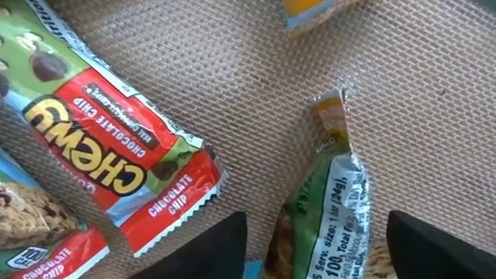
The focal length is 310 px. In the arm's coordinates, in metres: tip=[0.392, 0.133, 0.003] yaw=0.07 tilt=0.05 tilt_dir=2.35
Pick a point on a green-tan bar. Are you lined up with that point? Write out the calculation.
Green-tan bar: at (330, 247)
Going straight down, the gripper lands at: (317, 223)
Error right in the picture ≈ 0.002 m
Error up in the picture ≈ 0.006 m (measured parallel to the ground, though from here the point appears below the landing spot)
Picture right, in the arm's axes = (cos(yaw), sin(yaw)) = (cos(0.07), sin(0.07)) = (0.998, 0.070)
Picture up, in the arm's axes = (-sin(yaw), cos(yaw)) = (-0.070, 0.998)
Move = error right * picture right + error up * picture up = 0.002 * (0.998, 0.070) + 0.006 * (-0.070, 0.998) = (0.002, 0.006) m
Target = tip + move = (0.392, 0.133) + (0.002, 0.006) = (0.394, 0.139) m
Length of the move = sqrt(0.002^2 + 0.006^2) = 0.006 m
Lined up (within 0.02 m)? 0.006 < 0.02, so yes
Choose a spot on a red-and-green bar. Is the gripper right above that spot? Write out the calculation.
Red-and-green bar: at (115, 152)
Going straight down, the gripper lands at: (317, 223)
Error right in the picture ≈ -0.060 m
Error up in the picture ≈ 0.029 m
Picture right, in the arm's axes = (cos(yaw), sin(yaw)) = (cos(0.07), sin(0.07)) = (0.998, 0.070)
Picture up, in the arm's axes = (-sin(yaw), cos(yaw)) = (-0.070, 0.998)
Move = error right * picture right + error up * picture up = -0.060 * (0.998, 0.070) + 0.029 * (-0.070, 0.998) = (-0.062, 0.025) m
Target = tip + move = (0.392, 0.133) + (-0.062, 0.025) = (0.330, 0.158) m
Length of the move = sqrt((-0.062)^2 + 0.025^2) = 0.067 m
Lined up (within 0.02 m)? 0.067 >= 0.02, so no
